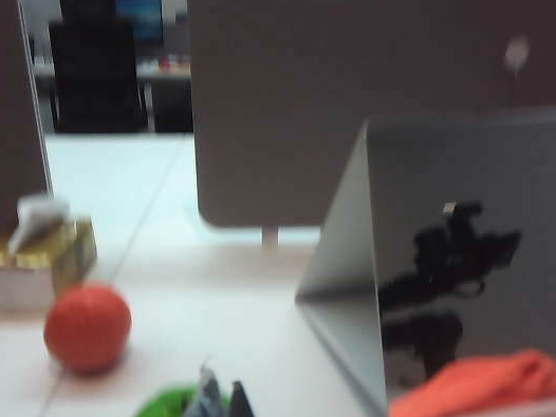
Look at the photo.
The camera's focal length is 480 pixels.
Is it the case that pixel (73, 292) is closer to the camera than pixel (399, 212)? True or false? false
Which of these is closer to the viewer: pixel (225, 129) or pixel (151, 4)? pixel (225, 129)
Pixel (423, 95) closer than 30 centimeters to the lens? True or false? false
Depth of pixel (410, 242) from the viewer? 34.9 centimeters
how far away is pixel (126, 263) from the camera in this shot 62.8 centimeters
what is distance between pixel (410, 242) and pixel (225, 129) 34.3 centimeters
